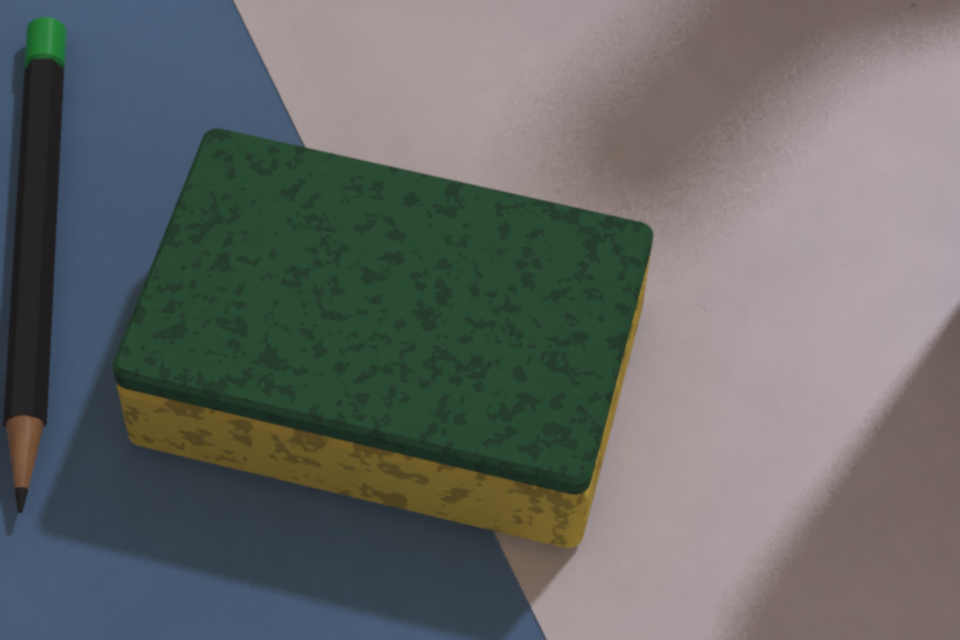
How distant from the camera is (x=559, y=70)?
0.479m

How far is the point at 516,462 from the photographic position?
1.303ft

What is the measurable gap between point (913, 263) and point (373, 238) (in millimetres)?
112

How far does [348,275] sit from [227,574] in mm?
59

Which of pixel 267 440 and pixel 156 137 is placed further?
pixel 156 137

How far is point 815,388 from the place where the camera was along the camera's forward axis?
0.439 meters

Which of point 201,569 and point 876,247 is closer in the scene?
point 201,569

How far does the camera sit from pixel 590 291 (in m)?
0.416

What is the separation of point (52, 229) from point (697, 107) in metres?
0.135

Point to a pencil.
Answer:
[34,249]

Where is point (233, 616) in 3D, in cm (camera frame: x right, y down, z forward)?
(-4.5, 5.4, 41.2)

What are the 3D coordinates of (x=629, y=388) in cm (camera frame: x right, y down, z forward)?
(2.9, 1.3, 43.8)

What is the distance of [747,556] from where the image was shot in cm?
42.0

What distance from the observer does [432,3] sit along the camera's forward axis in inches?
19.21

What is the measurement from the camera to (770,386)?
43.9 centimetres

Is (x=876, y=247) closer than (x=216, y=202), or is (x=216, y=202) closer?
(x=216, y=202)

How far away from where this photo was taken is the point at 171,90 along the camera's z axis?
1.557 feet

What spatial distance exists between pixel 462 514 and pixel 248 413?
44 mm
